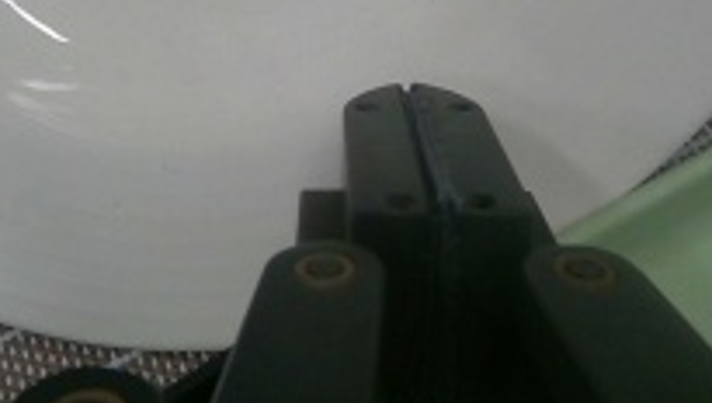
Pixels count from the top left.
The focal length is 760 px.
- What's nearer the camera in this picture, the spot at 415,123 or the spot at 317,314?
- The spot at 317,314.
- the depth at the spot at 234,175? Round it.
- 11cm.
- distance from camera to the spot at 540,237? Round it.
- 8cm.
- How far does the spot at 460,88 sit from the spot at 317,314? Round it.
- 5cm.
